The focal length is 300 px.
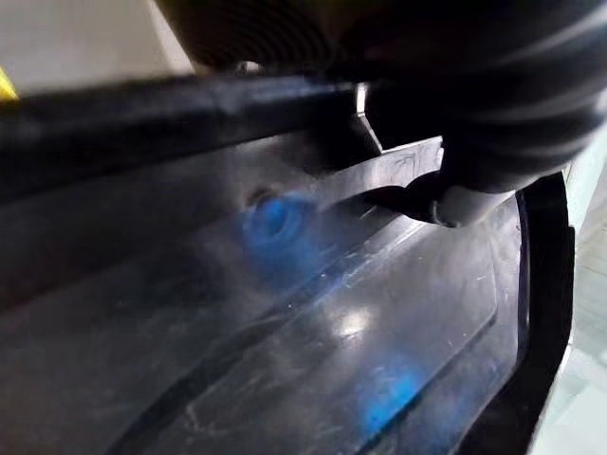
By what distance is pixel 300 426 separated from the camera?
0.099m

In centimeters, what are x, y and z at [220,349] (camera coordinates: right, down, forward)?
(-2.4, 2.8, 8.0)

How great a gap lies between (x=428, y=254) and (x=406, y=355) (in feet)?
0.142

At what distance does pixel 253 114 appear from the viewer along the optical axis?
6.2cm

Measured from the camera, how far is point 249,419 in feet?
0.290

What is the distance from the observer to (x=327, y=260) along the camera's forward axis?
0.299 feet

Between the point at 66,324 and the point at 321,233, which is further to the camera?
the point at 321,233

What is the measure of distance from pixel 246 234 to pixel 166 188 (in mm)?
21

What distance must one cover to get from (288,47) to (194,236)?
6.6cm

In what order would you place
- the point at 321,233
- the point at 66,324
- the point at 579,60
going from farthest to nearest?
the point at 321,233
the point at 66,324
the point at 579,60

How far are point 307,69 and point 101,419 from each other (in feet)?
0.297

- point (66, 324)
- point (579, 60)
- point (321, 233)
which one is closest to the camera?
point (579, 60)

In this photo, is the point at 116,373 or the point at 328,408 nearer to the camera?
the point at 116,373

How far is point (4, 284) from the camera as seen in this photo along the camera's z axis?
0.054 m

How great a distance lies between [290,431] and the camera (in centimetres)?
9.7

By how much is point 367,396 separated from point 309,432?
0.085 ft

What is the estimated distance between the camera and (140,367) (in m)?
0.070

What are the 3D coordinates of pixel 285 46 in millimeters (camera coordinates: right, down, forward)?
(-8, -62, 93)

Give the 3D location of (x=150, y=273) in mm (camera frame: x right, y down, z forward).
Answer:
(-36, 6, 66)

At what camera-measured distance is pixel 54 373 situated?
2.43 inches

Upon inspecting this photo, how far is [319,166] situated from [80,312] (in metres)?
0.064

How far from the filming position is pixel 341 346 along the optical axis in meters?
0.103

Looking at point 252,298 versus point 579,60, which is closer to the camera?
point 579,60
